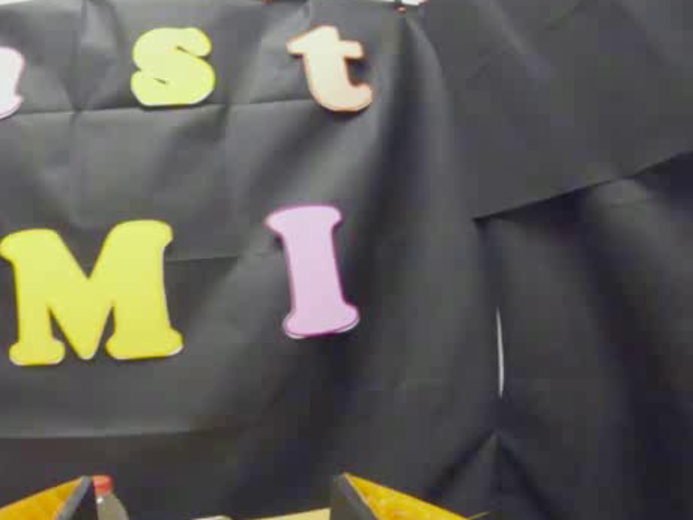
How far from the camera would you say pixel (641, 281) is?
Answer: Close to 72.6 centimeters.
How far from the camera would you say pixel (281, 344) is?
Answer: Close to 97.1 centimeters.
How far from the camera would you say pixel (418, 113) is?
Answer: Close to 114.1 centimeters.
